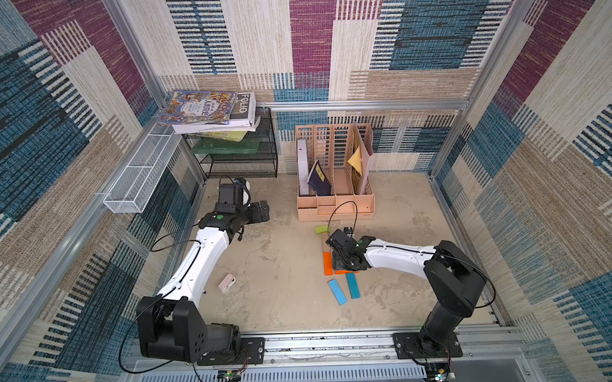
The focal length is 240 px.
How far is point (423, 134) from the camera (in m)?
1.101
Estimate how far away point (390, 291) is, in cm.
86.6
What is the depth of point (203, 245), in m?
0.514
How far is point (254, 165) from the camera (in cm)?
121.2
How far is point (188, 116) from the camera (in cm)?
79.6
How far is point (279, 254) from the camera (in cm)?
95.8
